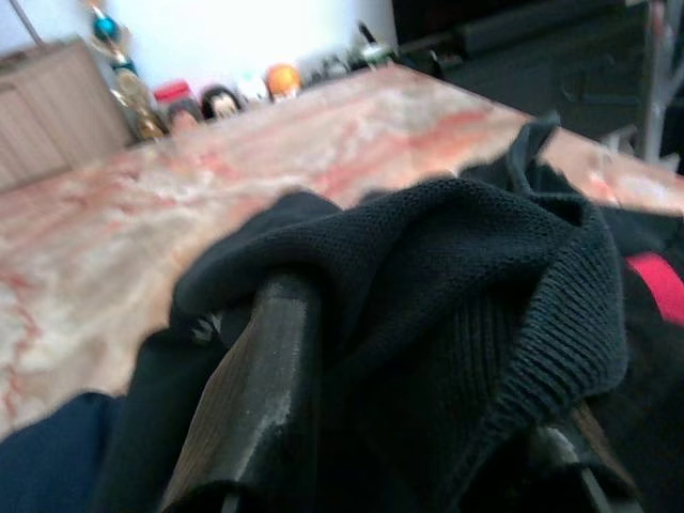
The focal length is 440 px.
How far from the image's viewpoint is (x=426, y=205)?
0.09 metres

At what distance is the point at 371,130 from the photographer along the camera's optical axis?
552mm

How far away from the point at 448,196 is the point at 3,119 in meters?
0.89

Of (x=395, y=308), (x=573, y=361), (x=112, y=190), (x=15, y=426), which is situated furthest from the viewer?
(x=112, y=190)

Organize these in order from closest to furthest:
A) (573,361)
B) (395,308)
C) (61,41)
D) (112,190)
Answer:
(573,361) → (395,308) → (112,190) → (61,41)

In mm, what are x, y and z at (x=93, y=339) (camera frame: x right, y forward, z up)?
(-194, 333, -62)

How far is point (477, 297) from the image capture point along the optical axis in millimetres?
74

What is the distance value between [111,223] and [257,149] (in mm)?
209

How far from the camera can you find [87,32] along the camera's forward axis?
43.83 inches

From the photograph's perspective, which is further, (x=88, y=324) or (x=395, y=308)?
(x=88, y=324)

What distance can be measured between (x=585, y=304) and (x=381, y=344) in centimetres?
3.5

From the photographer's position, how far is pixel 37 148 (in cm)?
74.7

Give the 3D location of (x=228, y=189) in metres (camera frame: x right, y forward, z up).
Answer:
(-0.137, 0.508, 0.080)

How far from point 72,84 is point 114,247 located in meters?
0.67

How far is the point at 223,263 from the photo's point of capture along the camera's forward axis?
0.322 feet

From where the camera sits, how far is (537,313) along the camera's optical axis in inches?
2.48

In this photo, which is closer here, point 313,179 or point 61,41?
point 313,179

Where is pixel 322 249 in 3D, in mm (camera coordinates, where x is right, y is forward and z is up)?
(-5, 84, 2)

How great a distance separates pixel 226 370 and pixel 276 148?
0.55m

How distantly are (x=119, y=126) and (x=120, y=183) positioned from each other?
615 mm

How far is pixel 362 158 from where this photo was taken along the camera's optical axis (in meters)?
0.49

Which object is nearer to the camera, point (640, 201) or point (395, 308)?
point (395, 308)

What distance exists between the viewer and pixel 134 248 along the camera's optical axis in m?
0.44
